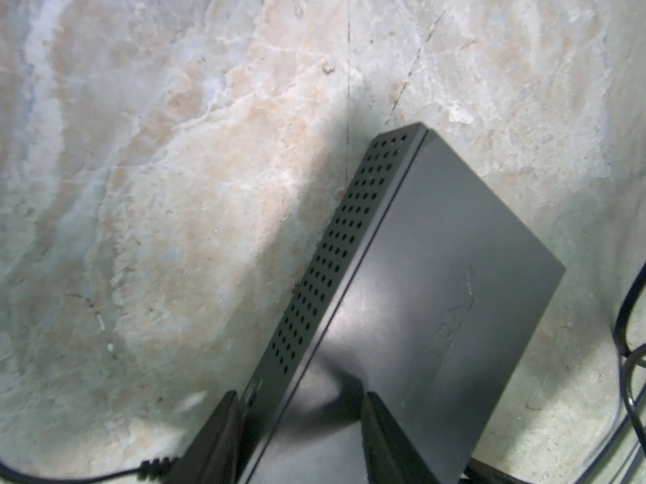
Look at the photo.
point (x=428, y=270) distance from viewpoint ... 3.8 in
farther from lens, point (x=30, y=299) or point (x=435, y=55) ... point (x=435, y=55)
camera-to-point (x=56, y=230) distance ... 2.8 in
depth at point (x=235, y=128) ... 3.5 in
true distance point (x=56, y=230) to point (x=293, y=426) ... 3.5 in
